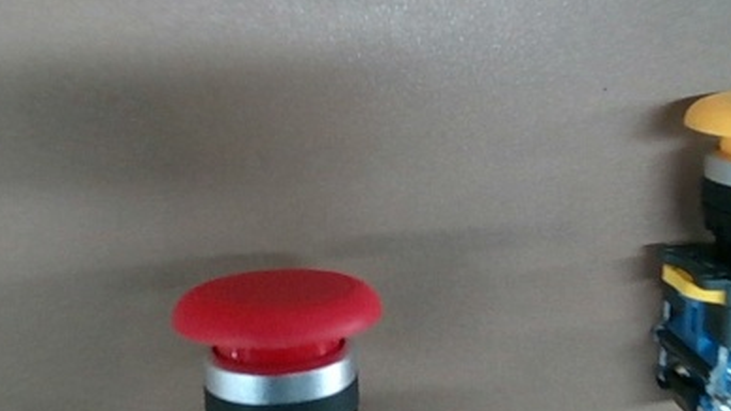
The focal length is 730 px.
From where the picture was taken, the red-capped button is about 12.7 centimeters away.
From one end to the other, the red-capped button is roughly 3.8 centimeters.
